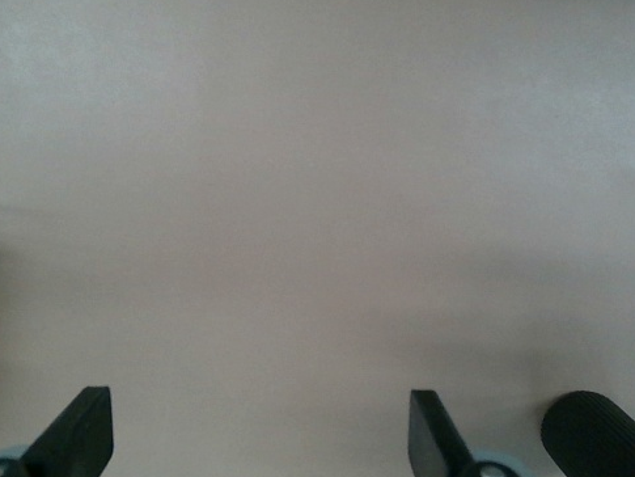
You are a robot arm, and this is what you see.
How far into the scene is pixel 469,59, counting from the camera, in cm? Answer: Roughly 52.1cm from the viewpoint.
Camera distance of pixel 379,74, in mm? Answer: 521mm from the camera.
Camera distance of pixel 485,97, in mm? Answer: Estimated at 529mm.
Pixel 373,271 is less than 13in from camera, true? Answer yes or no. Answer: No.
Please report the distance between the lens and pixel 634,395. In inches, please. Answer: 23.6in or so.
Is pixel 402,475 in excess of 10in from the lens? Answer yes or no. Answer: Yes.
